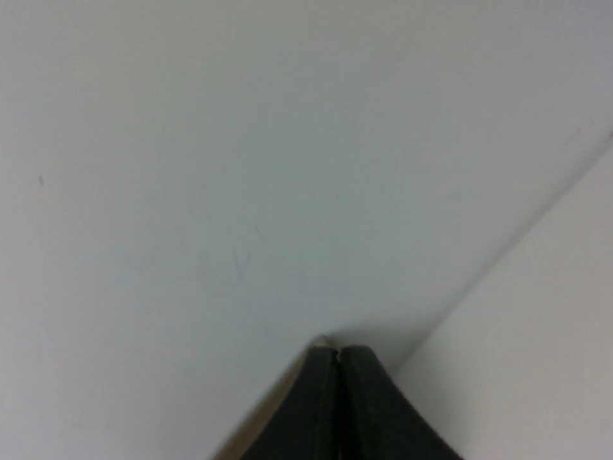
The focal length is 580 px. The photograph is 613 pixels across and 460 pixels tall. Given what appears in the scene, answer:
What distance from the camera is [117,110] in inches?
21.49

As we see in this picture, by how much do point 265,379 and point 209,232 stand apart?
176 millimetres

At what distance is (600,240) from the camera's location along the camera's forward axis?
1.582ft

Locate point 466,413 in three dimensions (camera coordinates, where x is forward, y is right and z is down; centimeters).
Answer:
(47.9, 13.3, 15.3)

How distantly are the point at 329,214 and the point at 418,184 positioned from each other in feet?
0.305

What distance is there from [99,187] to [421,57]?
331mm

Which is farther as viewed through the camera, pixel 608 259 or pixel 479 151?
pixel 479 151

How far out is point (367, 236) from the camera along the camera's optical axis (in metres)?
0.587

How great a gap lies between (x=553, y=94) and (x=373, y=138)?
0.174 metres

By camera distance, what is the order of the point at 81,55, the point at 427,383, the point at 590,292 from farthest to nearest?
1. the point at 427,383
2. the point at 81,55
3. the point at 590,292

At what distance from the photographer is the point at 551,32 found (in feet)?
1.734

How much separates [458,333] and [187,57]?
14.53 inches

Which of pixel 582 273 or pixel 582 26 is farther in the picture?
pixel 582 26

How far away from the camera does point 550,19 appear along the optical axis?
1.728ft

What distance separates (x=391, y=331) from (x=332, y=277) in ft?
0.289

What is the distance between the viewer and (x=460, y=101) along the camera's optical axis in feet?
1.796

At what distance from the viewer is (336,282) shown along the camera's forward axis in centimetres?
60.2

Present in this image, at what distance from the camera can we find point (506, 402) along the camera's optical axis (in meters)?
0.444

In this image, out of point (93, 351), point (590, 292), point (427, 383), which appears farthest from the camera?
point (93, 351)

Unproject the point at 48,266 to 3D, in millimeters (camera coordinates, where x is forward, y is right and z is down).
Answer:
(599, -262, 38)

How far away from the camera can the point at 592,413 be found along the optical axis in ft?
1.204

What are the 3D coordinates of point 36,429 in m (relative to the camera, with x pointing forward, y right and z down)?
(0.657, -0.303, 0.224)

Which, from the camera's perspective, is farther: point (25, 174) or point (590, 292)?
point (25, 174)
